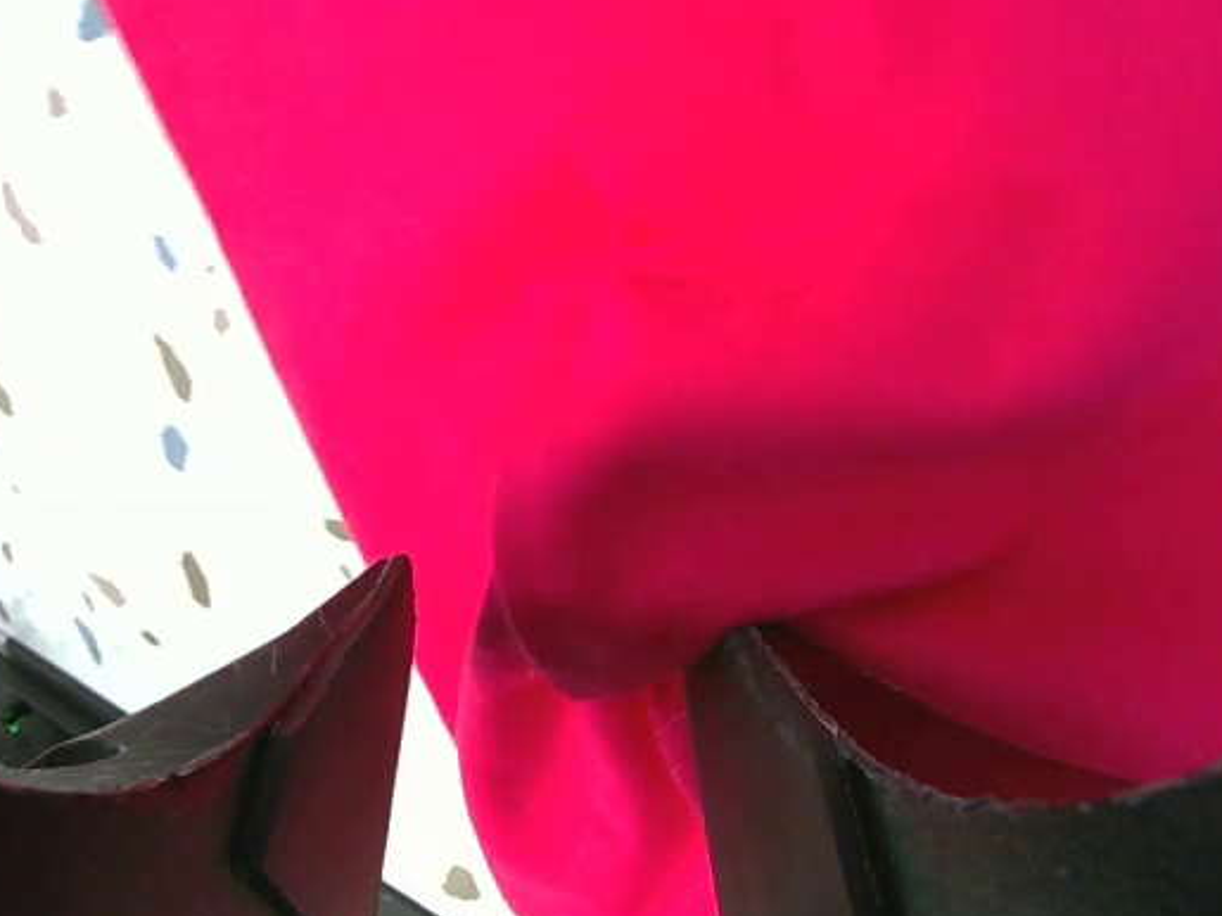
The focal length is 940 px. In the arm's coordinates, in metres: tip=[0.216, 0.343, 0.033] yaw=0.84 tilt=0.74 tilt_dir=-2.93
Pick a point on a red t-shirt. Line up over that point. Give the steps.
Red t-shirt: at (732, 255)
Spot straight below the gripper: (544, 582)
Gap right in the picture ≈ 0.022 m
Gap up in the picture ≈ 0.053 m
Picture right, in the arm's axes = (cos(yaw), sin(yaw)) = (cos(0.84), sin(0.84)) = (0.667, 0.745)
Picture up, in the arm's axes = (-sin(yaw), cos(yaw)) = (-0.745, 0.667)
Move = gap right × picture right + gap up × picture up = 0.022 × (0.667, 0.745) + 0.053 × (-0.745, 0.667) = (-0.025, 0.052) m
Target = tip + move = (0.216, 0.343) + (-0.025, 0.052) = (0.191, 0.395) m
Distance to move = √((-0.025)² + 0.052²) = 0.058 m
Lined up already (within 0.02 m)? 0.058 ≥ 0.02, so no
